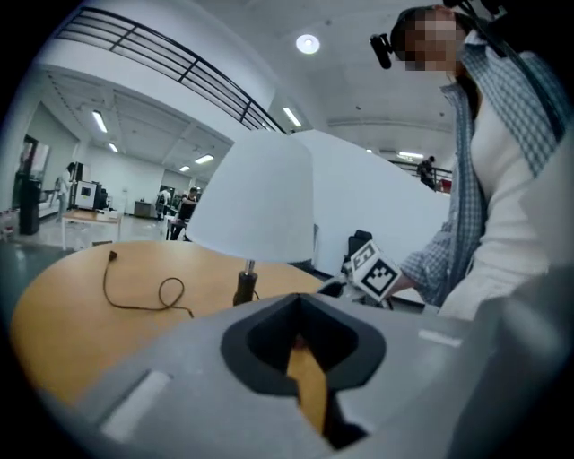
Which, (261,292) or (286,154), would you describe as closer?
(286,154)

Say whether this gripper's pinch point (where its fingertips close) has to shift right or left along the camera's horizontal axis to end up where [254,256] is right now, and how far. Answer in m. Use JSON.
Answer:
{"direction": "left", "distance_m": 0.044}

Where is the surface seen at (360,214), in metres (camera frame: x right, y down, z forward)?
(1.231, -0.242, 2.238)

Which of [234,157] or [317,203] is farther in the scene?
[317,203]

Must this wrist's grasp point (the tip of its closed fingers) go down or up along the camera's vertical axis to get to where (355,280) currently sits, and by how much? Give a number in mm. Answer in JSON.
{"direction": "down", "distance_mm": 32}

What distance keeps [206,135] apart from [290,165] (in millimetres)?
3381

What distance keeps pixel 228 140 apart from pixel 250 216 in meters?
2.939

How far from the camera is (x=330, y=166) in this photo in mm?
2583

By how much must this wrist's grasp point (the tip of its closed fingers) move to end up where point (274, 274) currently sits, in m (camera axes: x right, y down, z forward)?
(-0.084, 0.157, 0.477)

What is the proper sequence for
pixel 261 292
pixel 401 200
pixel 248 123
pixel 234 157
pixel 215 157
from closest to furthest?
pixel 234 157
pixel 261 292
pixel 401 200
pixel 248 123
pixel 215 157

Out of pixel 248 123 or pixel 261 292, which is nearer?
pixel 261 292

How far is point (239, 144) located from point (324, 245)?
2479 millimetres

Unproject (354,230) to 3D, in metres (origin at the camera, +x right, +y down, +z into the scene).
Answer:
(1.118, 0.046, 2.266)

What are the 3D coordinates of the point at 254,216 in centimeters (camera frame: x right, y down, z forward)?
(-3.8, -1.2, 13.2)

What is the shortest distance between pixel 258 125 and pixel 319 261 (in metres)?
3.357

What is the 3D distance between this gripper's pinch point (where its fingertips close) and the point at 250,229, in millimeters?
74

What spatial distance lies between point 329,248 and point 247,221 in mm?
2459

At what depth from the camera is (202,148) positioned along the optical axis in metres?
2.795

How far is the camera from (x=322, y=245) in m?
2.509

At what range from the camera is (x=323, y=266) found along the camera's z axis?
2.459 meters

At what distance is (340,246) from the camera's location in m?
2.346

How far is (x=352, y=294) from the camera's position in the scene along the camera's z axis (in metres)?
0.222

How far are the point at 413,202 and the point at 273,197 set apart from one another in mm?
2700

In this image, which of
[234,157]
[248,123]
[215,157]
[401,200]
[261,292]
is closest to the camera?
[234,157]

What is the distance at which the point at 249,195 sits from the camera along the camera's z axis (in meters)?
0.133

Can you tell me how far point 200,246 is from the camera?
65.7 cm

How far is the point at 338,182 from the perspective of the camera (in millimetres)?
2479
